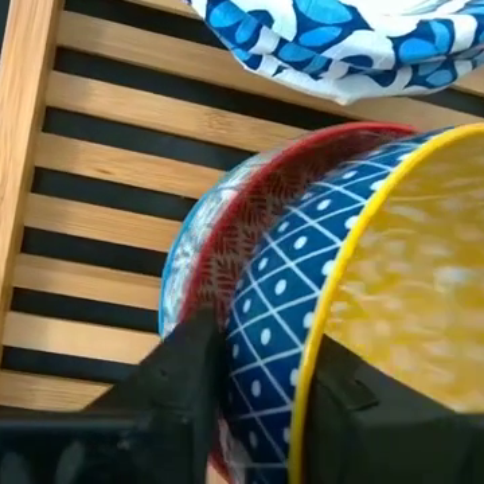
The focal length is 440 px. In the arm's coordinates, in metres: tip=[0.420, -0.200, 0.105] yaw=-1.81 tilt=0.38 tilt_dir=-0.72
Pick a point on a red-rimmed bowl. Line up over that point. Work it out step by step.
Red-rimmed bowl: pixel (229, 256)
Spot straight below the gripper: (185, 283)
Error right in the picture ≈ -0.002 m
Error up in the picture ≈ 0.016 m
Picture right, in the arm's axes = (cos(yaw), sin(yaw)) = (cos(-1.81), sin(-1.81)) = (-0.237, -0.972)
Picture up, in the arm's axes = (-sin(yaw), cos(yaw)) = (0.972, -0.237)
Move = error right * picture right + error up * picture up = -0.002 * (-0.237, -0.972) + 0.016 * (0.972, -0.237) = (0.016, -0.002) m
New position = tip + move = (0.420, -0.200) + (0.016, -0.002) = (0.436, -0.202) m
Distance to move = sqrt(0.016^2 + (-0.002)^2) = 0.016 m
Lined up already (within 0.02 m)? 0.016 < 0.02, so yes
